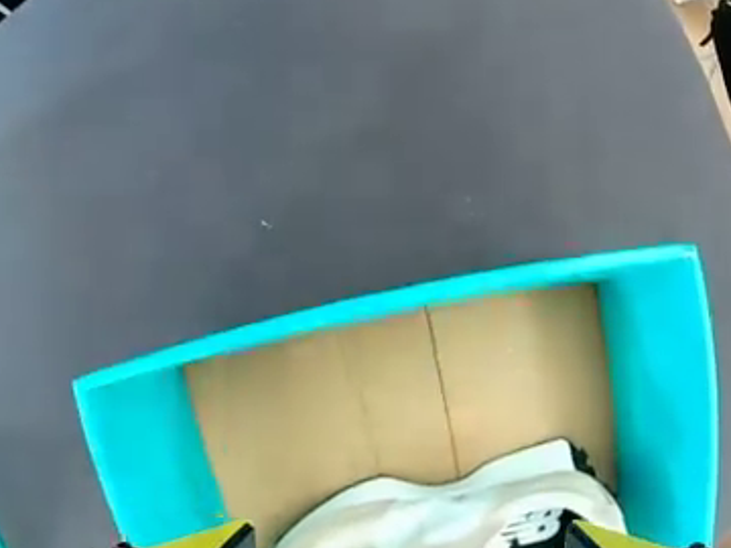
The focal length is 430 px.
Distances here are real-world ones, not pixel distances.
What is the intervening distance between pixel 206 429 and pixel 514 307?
10.96 inches

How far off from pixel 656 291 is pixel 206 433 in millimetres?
366

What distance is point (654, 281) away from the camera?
23.5 cm

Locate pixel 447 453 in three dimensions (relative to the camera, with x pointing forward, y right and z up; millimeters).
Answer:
(319, 65, -144)

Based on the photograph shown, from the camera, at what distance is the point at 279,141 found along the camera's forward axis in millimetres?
361

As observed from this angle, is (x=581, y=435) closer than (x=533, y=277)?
No

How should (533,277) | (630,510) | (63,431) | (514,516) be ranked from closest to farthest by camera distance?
(533,277) < (514,516) < (630,510) < (63,431)

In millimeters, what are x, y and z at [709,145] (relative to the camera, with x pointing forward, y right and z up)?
(340, 356, 165)

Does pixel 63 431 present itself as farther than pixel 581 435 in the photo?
Yes

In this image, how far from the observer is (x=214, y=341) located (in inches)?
7.99

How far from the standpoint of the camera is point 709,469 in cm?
18.0

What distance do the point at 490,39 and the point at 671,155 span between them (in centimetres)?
20.9

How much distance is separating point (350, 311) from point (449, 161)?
20.2 cm

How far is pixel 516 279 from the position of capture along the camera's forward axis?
0.651ft

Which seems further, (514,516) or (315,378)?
(315,378)

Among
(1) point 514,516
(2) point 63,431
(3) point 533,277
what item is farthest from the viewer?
(2) point 63,431

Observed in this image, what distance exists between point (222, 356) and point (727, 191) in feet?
1.723

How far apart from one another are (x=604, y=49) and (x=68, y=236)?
57.4 centimetres

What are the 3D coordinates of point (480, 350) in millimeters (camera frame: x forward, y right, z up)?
(326, 90, -59)

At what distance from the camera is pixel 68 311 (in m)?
0.360

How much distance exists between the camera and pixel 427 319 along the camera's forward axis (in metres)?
0.332

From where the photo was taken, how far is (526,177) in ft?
1.132

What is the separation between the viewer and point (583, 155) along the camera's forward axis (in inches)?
13.57
